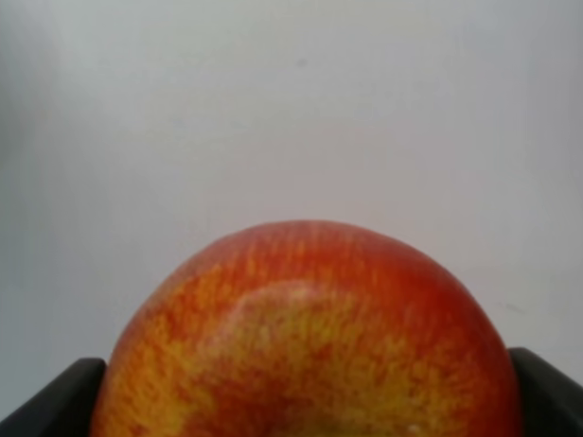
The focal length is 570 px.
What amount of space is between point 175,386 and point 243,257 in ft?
0.07

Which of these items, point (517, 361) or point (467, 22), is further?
point (467, 22)

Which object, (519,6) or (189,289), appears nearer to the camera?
(189,289)

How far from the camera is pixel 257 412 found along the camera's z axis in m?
0.08

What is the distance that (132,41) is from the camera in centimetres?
14.3

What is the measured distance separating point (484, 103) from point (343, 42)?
0.130 ft

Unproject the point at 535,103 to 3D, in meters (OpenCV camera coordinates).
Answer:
(0.063, -0.030, 0.148)

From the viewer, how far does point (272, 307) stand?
3.35 inches

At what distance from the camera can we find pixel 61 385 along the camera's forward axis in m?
0.10

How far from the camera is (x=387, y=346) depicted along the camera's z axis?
0.282ft

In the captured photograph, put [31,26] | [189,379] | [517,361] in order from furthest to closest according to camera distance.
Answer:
[31,26] → [517,361] → [189,379]

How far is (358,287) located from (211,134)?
7.4 centimetres

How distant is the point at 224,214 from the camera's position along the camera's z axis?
14.8 cm

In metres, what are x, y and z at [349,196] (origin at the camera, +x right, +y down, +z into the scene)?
(0.015, -0.006, 0.149)

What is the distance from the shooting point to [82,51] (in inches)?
5.62

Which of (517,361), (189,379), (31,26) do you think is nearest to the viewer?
(189,379)

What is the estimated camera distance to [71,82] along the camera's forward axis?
0.471 feet

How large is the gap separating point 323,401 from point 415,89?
9.0 cm

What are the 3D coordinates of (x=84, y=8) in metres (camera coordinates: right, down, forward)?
(-0.051, -0.052, 0.142)

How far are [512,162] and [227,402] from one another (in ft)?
0.34

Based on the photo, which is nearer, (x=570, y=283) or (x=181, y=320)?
(x=181, y=320)

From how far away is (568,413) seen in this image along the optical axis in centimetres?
8.9
